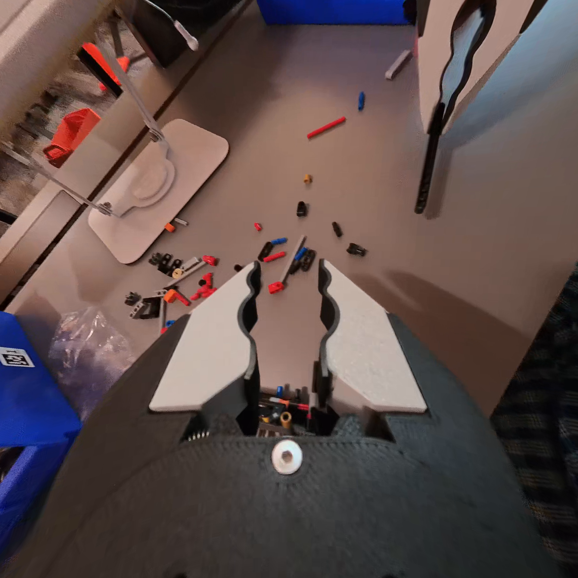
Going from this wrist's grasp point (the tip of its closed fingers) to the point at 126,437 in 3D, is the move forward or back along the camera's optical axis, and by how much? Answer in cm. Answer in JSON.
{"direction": "back", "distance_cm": 9.6}

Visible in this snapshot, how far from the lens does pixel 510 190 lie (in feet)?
0.675

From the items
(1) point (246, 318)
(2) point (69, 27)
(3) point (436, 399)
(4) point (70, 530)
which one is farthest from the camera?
(2) point (69, 27)

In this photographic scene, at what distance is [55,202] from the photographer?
1.480ft

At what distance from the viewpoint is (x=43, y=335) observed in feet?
1.120

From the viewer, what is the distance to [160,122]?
0.421 metres

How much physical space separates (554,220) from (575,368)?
0.364 ft

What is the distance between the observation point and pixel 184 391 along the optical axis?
0.066 metres

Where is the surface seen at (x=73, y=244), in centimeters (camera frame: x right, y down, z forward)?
(-34.7, -7.2, 38.9)

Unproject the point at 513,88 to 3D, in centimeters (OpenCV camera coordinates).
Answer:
(21.6, -19.3, 23.4)

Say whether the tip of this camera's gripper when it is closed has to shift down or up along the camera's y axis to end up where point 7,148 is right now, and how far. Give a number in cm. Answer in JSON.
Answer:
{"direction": "up", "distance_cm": 11.3}

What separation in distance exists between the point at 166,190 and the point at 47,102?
163.38 inches

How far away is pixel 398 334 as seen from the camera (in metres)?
0.084

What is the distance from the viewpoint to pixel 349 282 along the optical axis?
112 mm

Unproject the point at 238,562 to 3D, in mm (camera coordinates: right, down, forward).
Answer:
(-8, 42, 37)

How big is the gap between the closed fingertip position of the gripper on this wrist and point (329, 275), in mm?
40

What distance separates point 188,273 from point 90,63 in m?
1.970

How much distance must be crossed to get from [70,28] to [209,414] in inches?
13.38

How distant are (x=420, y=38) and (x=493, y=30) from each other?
0.045 m

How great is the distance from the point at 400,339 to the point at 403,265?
5.98 inches

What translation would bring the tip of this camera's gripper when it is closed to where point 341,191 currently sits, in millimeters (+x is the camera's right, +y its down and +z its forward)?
(56, -89, 108)

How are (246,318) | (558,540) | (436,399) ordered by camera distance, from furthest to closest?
(558,540) → (246,318) → (436,399)

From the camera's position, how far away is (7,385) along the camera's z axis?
252 mm

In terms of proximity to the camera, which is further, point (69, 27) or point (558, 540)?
point (69, 27)

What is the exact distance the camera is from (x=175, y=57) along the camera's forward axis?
0.473 metres

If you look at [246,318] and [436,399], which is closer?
[436,399]

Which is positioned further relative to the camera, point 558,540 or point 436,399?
point 558,540
